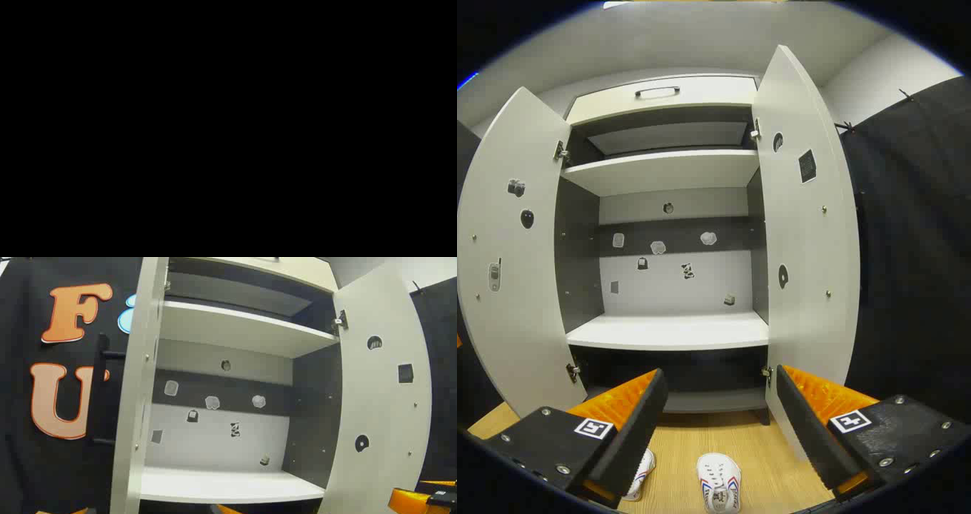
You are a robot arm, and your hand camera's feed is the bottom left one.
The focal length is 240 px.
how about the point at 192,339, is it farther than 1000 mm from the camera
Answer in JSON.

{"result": false}

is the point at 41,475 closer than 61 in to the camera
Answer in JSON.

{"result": true}

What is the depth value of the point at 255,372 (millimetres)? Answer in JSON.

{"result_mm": 793}

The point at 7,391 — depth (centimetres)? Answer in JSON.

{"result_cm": 62.6}

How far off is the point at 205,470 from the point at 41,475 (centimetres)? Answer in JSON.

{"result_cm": 65.7}

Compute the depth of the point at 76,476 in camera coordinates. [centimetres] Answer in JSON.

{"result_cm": 69.0}

